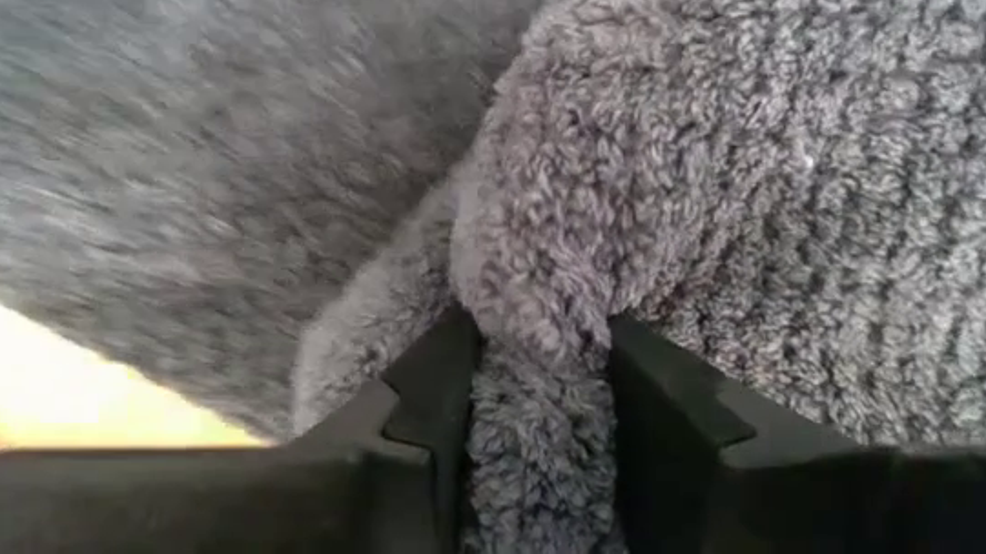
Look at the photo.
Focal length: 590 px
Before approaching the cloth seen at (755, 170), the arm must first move 44 millimeters to the right and 27 millimeters up.
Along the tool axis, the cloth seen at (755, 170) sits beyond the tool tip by 17 millimeters.
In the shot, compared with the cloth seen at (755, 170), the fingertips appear lower.
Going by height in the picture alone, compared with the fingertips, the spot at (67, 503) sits lower.
